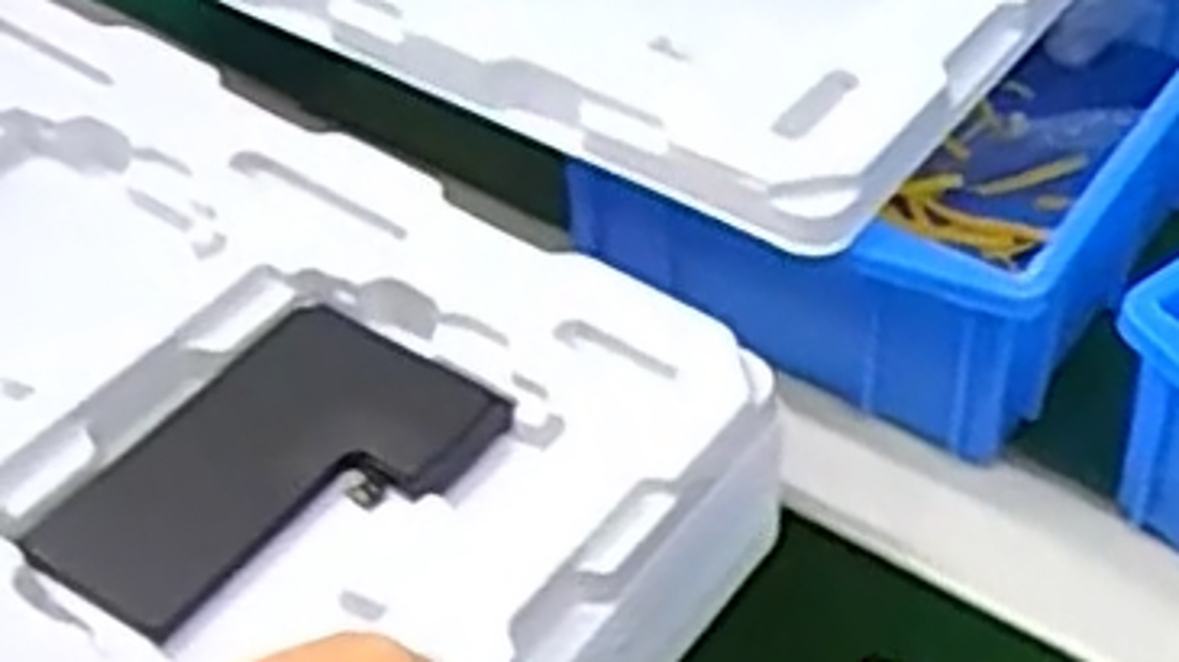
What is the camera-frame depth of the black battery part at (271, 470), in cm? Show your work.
Edges: (113, 616), (425, 357)
Actual size across the view ≈ 8.0 cm
Size in the image = √((425 - 113)² + (616 - 357)²) = 405 px
Focal length ≈ 1890 px
Depth = focal length · actual size / size in the image = 1890 · 8.0 / 405 = 37.3 cm
